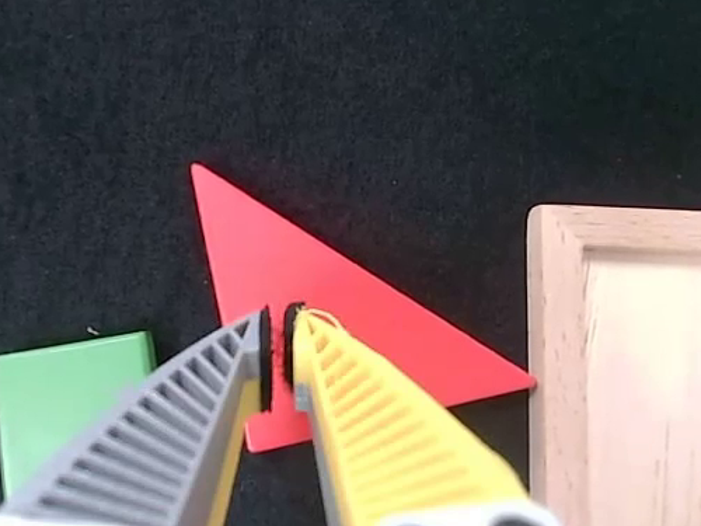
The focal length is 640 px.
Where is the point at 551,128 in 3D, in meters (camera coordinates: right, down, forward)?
(0.049, -0.033, 0.160)

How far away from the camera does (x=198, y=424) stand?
0.096 metres

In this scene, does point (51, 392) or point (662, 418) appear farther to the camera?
point (662, 418)

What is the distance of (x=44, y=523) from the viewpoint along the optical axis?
7.0cm

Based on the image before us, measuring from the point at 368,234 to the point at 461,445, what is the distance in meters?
0.069

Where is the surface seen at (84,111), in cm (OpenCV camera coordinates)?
(-6.4, -3.7, 14.9)

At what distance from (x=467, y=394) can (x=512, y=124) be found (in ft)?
0.217

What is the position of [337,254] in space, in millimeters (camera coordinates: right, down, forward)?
(-3, -2, 143)

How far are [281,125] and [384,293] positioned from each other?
0.158ft

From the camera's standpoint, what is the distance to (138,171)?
149mm

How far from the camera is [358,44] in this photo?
0.157 meters

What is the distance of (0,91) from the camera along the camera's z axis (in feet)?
0.482

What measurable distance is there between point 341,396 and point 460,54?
0.096 m

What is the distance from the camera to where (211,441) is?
0.093 metres

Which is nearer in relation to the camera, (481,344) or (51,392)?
(51,392)

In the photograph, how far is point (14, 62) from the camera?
148mm

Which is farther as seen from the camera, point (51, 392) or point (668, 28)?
point (668, 28)

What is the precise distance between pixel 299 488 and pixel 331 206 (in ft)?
0.215

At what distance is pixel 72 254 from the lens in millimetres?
146

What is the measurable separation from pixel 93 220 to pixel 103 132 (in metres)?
0.022

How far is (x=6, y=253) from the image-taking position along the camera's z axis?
0.144m
